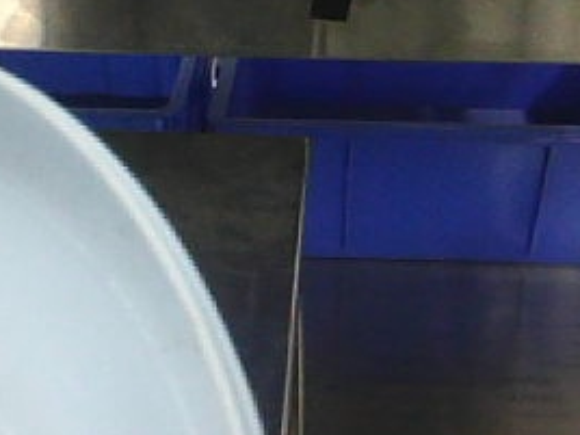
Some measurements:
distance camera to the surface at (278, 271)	47.3 cm
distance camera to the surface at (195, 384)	14.2 cm
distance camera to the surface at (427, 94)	132.2 cm
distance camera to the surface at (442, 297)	111.8 cm
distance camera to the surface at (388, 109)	129.9 cm
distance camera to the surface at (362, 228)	113.6 cm
